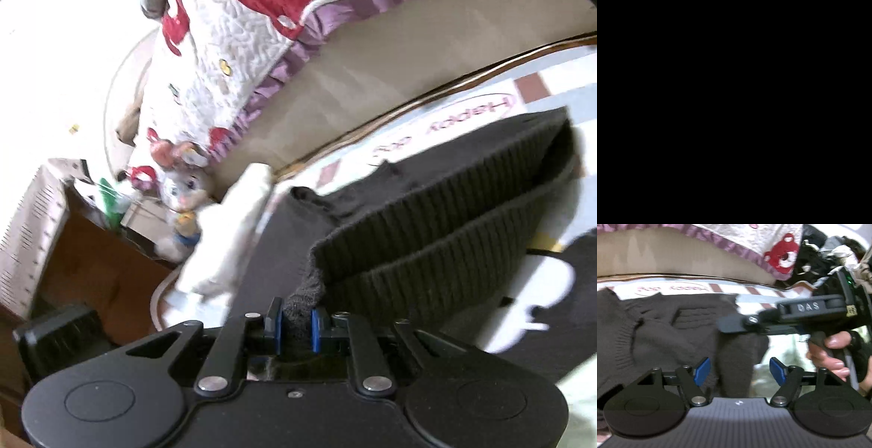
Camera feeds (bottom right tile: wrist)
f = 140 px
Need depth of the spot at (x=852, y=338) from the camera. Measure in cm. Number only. 12.6
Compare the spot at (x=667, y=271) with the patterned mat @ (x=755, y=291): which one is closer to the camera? spot at (x=667, y=271)
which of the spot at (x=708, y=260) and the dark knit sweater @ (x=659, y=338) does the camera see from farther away spot at (x=708, y=260)
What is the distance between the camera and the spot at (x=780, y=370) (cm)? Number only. 10.6
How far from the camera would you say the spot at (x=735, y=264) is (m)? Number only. 0.591
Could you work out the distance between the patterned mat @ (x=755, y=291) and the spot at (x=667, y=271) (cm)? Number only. 41.5
